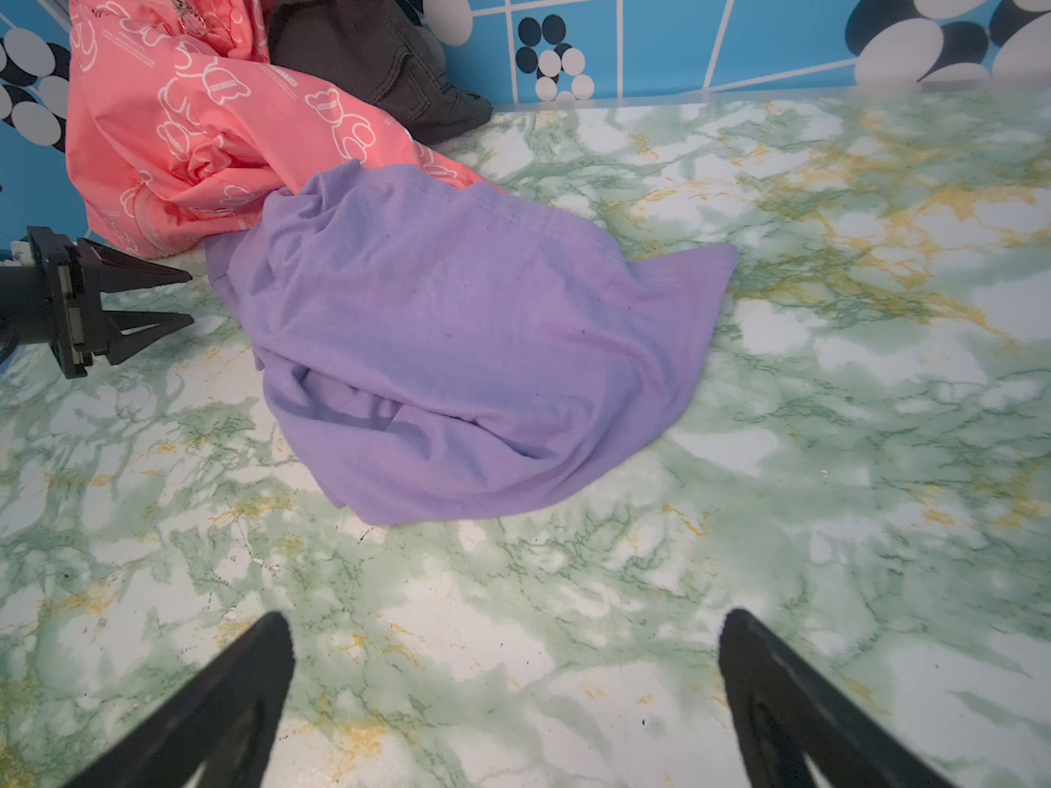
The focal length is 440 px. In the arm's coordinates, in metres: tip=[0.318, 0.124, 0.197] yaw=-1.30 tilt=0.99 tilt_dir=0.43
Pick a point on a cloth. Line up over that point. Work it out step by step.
Cloth: pixel (451, 327)
Going straight down, the gripper lands at: (570, 638)
Error right in the image ≈ -0.071 m
Error up in the image ≈ 0.199 m
Image right, in the arm's axes = (cos(yaw), sin(yaw)) = (cos(-1.30), sin(-1.30)) = (0.267, -0.964)
Image up, in the arm's axes = (-sin(yaw), cos(yaw)) = (0.964, 0.267)
Move = error right × image right + error up × image up = -0.071 × (0.267, -0.964) + 0.199 × (0.964, 0.267) = (0.173, 0.122) m
Target = tip + move = (0.318, 0.124) + (0.173, 0.122) = (0.491, 0.246) m
Length of the move = √(0.173² + 0.122²) = 0.212 m
Lined up before moving (within 0.02 m)? 0.212 ≥ 0.02, so no
